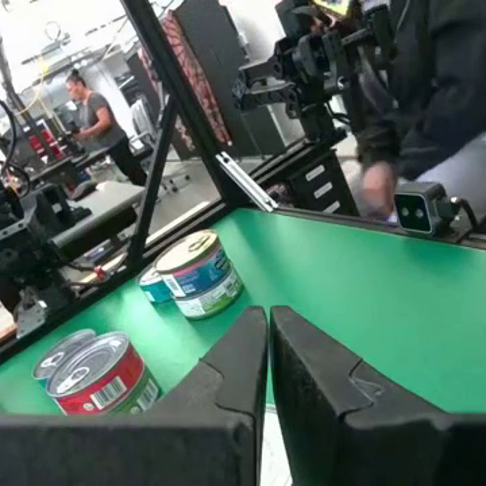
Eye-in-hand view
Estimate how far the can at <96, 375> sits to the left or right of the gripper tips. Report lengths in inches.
From here, 4.8 inches left.
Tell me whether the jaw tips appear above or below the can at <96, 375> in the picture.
In the picture, the jaw tips are above the can at <96, 375>.
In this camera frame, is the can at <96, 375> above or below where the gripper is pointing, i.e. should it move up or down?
Direction: down.
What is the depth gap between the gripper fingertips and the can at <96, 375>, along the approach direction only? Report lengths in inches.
Something like 8.3 inches.
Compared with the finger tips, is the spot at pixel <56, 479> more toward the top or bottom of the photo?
The spot at pixel <56, 479> is closer to the bottom edge than the finger tips.
